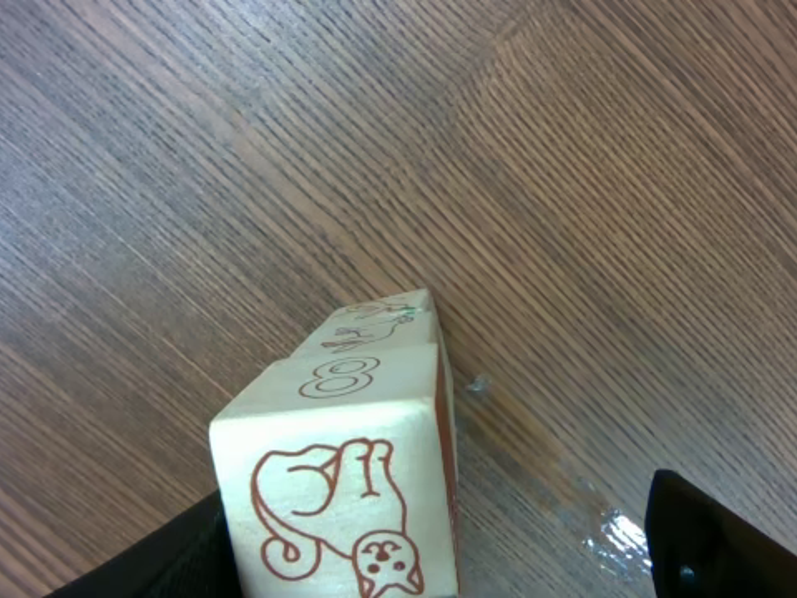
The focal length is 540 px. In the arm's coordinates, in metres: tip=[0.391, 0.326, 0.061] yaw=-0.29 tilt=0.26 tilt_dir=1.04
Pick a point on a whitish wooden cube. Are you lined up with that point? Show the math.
Whitish wooden cube: at (332, 434)
Where the gripper would land: (462, 495)
Offset right in the picture ≈ -0.018 m
Offset up in the picture ≈ 0.021 m
Picture right, in the arm's axes = (cos(yaw), sin(yaw)) = (cos(-0.29), sin(-0.29)) = (0.958, -0.286)
Picture up, in the arm's axes = (-sin(yaw), cos(yaw)) = (0.286, 0.958)
Move = offset right × picture right + offset up × picture up = -0.018 × (0.958, -0.286) + 0.021 × (0.286, 0.958) = (-0.011, 0.025) m
Goal = tip + move = (0.391, 0.326) + (-0.011, 0.025) = (0.380, 0.351) m
Length of the move = √((-0.011)² + 0.025²) = 0.027 m
Lined up (within 0.02 m)? 0.027 ≥ 0.02, so no
